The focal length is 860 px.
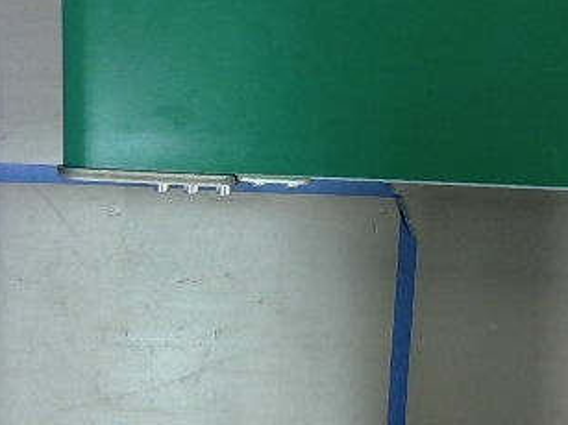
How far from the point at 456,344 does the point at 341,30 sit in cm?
18.5

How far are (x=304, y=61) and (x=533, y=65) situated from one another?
100 mm

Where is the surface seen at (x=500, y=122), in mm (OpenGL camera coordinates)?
(95, 40, -376)

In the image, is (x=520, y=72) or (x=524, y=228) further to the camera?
(x=524, y=228)

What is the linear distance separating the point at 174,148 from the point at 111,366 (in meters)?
0.15

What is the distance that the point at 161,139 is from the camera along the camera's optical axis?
0.39 m

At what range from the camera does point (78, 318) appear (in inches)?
18.42

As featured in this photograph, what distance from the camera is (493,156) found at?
0.38 m

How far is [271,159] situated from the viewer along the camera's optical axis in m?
0.38

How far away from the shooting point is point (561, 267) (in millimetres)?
450

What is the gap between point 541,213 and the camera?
44.7cm

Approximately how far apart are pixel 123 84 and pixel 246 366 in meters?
0.17

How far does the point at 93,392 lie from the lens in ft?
1.55

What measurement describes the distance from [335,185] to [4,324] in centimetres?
19.4

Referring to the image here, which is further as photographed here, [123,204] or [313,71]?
[123,204]

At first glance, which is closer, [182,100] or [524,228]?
[182,100]

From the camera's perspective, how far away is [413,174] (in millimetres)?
380

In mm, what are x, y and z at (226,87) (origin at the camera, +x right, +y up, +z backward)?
(-25, 55, -381)

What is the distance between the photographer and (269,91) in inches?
14.96

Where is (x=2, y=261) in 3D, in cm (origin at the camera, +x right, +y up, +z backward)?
(-15.0, -2.6, -46.6)

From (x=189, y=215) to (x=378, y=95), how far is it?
132 millimetres
